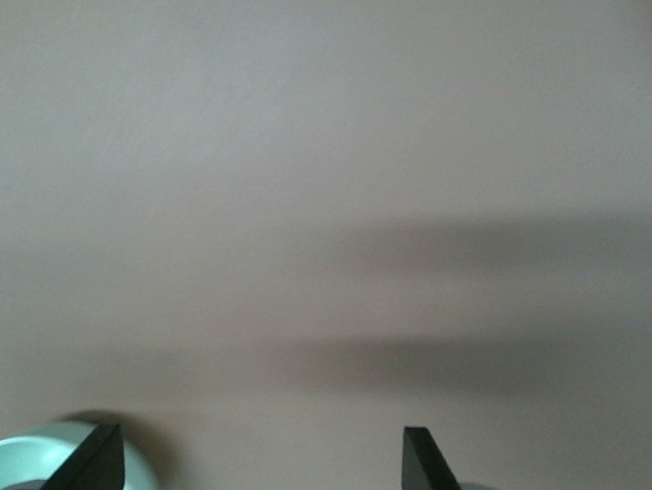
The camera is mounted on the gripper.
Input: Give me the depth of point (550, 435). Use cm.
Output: 29.9 centimeters
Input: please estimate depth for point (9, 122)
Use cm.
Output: 29.4 centimeters
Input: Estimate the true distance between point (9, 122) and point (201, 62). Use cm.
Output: 13.1 centimeters
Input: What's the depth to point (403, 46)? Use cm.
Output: 26.7 centimeters
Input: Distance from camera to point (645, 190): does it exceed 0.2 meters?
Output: yes
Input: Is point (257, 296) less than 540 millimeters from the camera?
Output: yes
